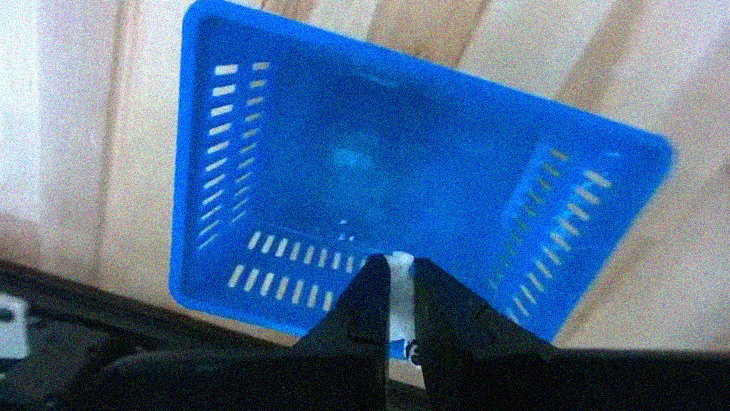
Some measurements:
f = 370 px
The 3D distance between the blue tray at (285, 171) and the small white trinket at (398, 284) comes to 107 millimetres.
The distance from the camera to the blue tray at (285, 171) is 179 millimetres.
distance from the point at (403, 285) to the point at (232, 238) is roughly 104 millimetres
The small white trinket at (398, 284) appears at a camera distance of 91 millimetres.
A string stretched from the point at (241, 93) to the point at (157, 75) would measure 54 millimetres.
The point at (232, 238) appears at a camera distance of 168 millimetres.
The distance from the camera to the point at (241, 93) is 137 millimetres.
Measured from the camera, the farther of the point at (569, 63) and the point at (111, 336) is the point at (111, 336).
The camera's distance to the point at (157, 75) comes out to 162 millimetres.
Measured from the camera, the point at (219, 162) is 141 millimetres away.
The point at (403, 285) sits 91 millimetres from the camera.
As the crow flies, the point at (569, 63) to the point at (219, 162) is 149 millimetres.
